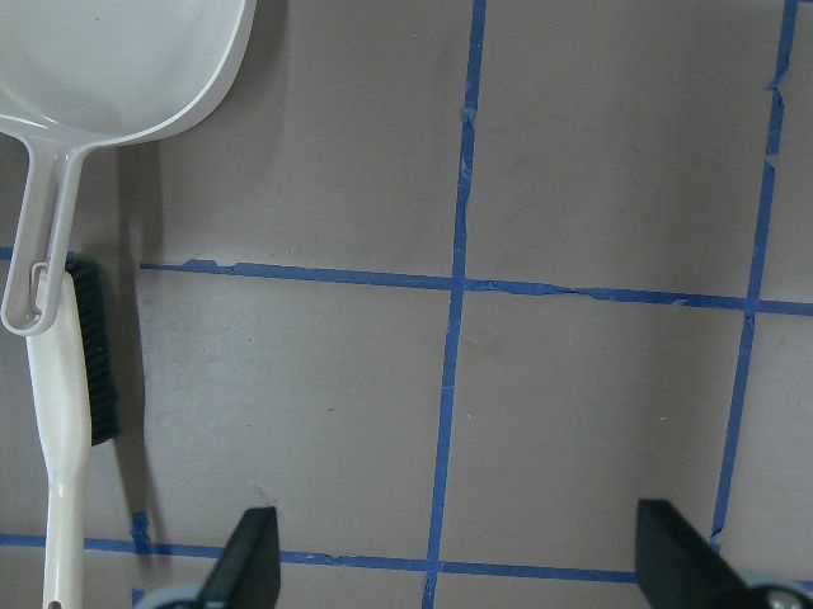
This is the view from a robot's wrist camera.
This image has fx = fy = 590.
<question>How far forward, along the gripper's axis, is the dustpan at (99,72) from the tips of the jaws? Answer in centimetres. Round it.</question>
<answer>~30cm</answer>
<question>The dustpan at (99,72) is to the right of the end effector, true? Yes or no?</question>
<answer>no</answer>
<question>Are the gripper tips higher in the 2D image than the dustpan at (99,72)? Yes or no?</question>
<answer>no</answer>
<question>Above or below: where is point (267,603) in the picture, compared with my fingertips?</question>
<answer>below</answer>
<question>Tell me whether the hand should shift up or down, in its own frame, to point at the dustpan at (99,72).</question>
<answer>up</answer>
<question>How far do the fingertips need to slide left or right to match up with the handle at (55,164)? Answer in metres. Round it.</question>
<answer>0.24m left</answer>
